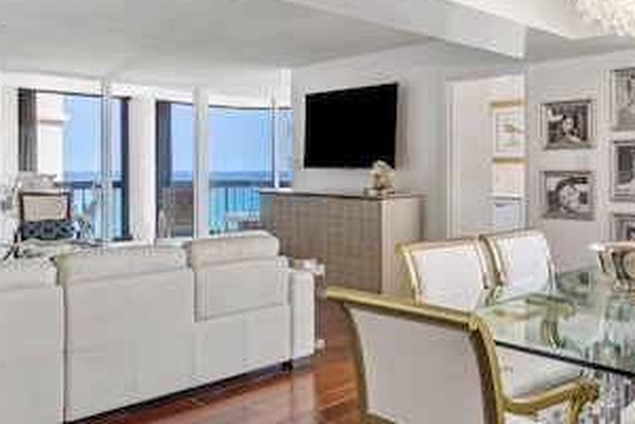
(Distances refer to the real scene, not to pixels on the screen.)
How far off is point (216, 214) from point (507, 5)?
5887mm

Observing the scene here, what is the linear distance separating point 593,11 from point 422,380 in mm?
1874

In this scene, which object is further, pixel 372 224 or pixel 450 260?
pixel 372 224

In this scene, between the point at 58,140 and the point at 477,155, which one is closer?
the point at 477,155

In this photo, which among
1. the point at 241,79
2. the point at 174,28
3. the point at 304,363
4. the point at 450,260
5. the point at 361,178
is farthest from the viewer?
the point at 241,79

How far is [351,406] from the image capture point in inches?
135

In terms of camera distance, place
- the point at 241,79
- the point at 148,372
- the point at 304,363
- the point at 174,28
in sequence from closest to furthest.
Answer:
the point at 148,372, the point at 304,363, the point at 174,28, the point at 241,79

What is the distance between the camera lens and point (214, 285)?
372 cm

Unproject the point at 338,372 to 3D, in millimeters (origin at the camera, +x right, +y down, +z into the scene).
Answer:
(152, 998, 4024)

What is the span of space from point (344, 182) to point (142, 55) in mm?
2366

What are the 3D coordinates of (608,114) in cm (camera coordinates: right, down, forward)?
(220, -74, 456)

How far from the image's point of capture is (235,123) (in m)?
8.92

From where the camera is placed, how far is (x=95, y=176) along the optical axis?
8.20 m

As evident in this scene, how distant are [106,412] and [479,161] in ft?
13.0

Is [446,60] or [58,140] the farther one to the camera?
[58,140]

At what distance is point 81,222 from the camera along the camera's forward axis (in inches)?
307

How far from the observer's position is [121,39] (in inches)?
235

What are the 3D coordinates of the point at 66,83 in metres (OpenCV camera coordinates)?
(-2.92, -1.54, 8.34)

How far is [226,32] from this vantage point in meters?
5.59

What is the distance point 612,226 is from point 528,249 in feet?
5.26

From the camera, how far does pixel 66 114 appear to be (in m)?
8.49

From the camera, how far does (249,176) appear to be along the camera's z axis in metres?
9.01

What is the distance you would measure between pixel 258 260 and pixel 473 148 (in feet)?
9.73
